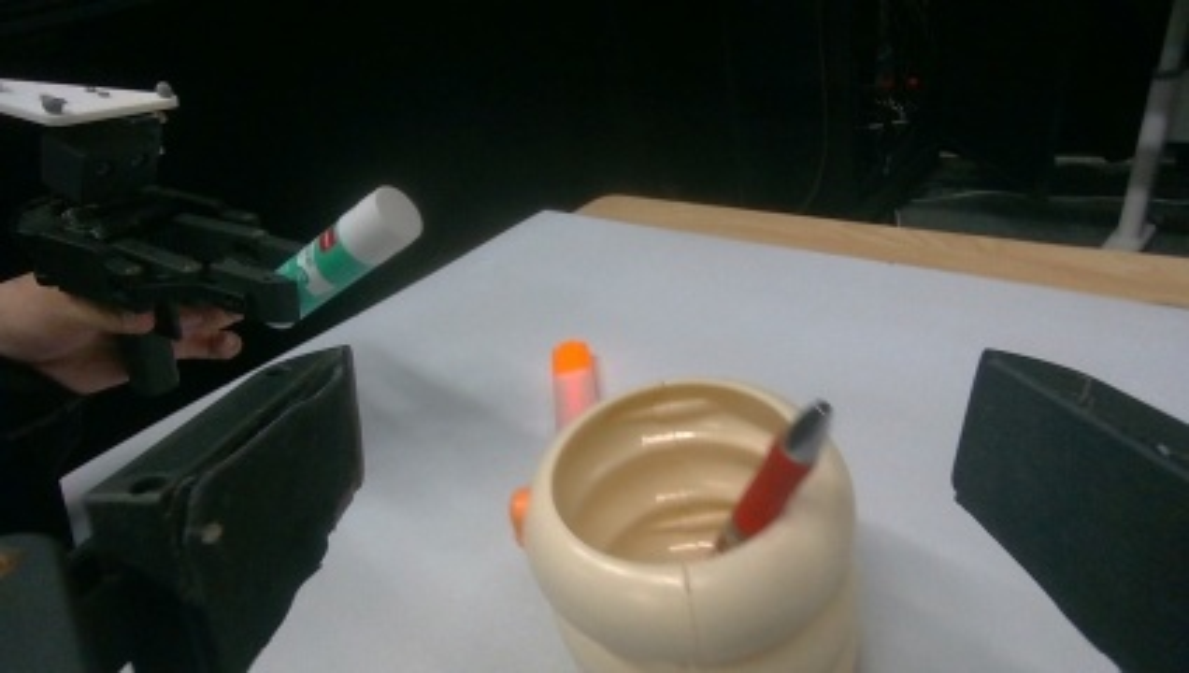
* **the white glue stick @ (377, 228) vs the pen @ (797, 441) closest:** the pen
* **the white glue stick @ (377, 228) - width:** 24 millimeters
